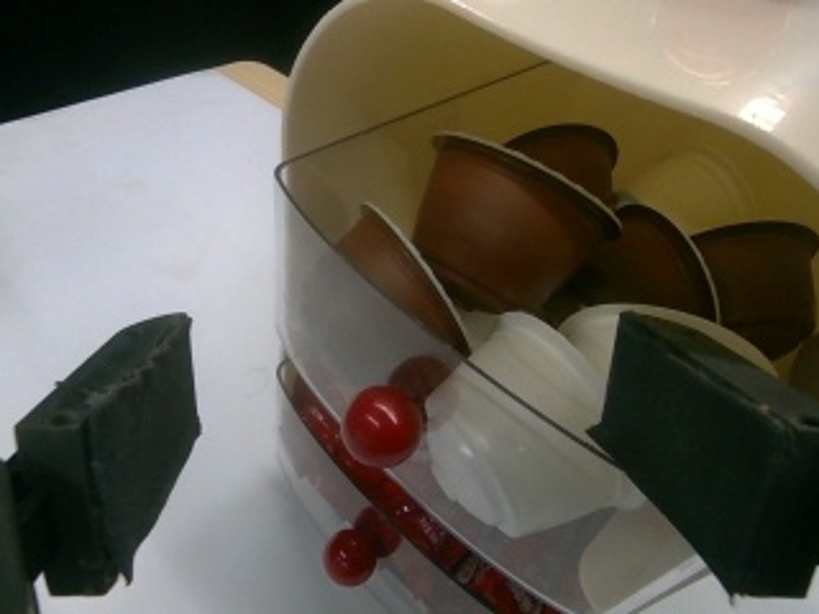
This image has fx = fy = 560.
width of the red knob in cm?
1.6 cm
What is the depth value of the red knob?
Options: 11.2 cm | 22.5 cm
11.2 cm
